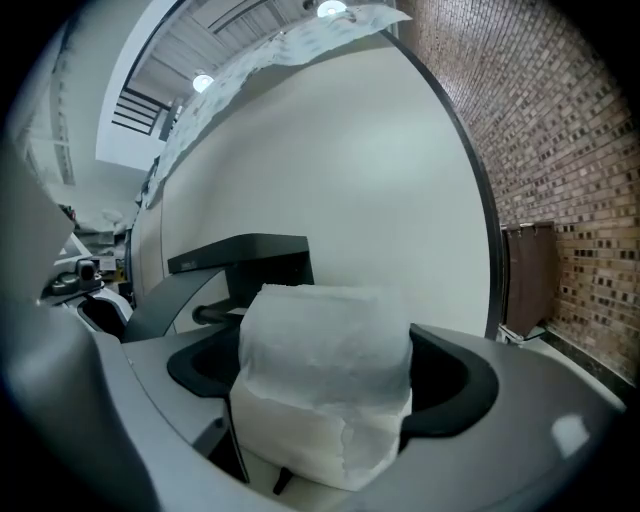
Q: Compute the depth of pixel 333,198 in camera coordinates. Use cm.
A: Roughly 18.0 centimetres.
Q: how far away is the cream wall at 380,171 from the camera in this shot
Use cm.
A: Roughly 15.8 centimetres.
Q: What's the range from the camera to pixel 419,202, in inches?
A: Roughly 5.7 inches.
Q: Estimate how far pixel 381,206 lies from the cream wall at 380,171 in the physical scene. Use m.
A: Roughly 0.044 metres.
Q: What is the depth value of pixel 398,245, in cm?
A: Roughly 15.6 centimetres.
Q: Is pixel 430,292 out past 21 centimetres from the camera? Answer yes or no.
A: No.
